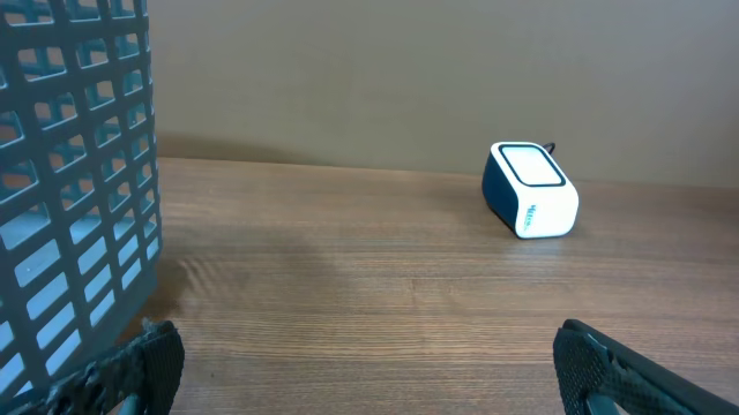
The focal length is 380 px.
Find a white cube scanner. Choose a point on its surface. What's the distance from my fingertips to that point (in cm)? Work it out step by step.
Where the fingertips would meet: pixel (366, 340), depth ≈ 9.5 cm
White cube scanner: pixel (529, 191), depth ≈ 46.1 cm
Ahead = object depth - fingertip depth = 46.1 - 9.5 = 36.6 cm
Right of the fingertips ≈ 19.7 cm
Down from the fingertips ≈ -5.4 cm
Total distance = √(ahead² + right² + down²) = √(36.6² + 19.7² + (-5.4)²) = 41.9 cm
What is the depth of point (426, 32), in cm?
53.1
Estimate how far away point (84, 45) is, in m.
0.21
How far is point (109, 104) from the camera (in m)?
0.23
